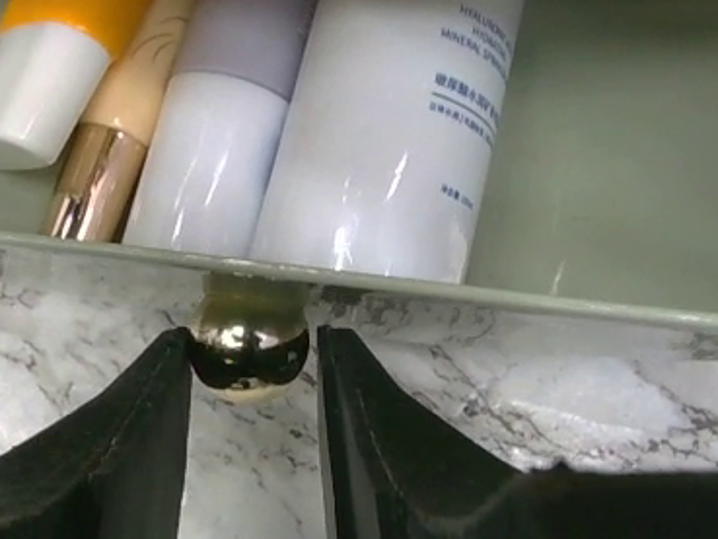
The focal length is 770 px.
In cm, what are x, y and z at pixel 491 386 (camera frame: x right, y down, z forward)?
(3.3, 3.0, 19.9)

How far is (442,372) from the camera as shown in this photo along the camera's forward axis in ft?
0.657

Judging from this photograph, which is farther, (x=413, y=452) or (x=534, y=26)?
(x=534, y=26)

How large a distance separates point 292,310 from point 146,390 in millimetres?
37

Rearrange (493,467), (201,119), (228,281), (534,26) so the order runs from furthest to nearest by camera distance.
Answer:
(534,26), (201,119), (228,281), (493,467)

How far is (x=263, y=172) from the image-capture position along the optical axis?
0.161 metres

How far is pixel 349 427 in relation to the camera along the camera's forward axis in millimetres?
98

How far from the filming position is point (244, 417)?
0.199 meters

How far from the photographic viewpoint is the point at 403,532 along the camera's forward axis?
0.168 feet

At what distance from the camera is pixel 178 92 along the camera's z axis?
16.5 cm

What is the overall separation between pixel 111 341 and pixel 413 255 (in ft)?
0.326

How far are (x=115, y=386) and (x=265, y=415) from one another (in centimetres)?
9.2

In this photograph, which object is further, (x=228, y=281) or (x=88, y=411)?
(x=228, y=281)

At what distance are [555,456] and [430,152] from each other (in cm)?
9.1

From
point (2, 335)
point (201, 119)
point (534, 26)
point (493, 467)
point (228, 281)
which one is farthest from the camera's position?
point (2, 335)

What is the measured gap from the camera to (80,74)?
0.152 meters

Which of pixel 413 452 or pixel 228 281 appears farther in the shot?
pixel 228 281

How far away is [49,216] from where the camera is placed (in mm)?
161

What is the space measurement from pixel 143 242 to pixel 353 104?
52 millimetres

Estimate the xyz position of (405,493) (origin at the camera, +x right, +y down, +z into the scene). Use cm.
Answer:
(0.4, 2.1, 7.3)

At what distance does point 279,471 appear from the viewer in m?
0.196

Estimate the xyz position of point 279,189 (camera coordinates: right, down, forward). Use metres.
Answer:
(-0.016, -0.016, 0.148)

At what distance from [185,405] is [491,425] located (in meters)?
0.092
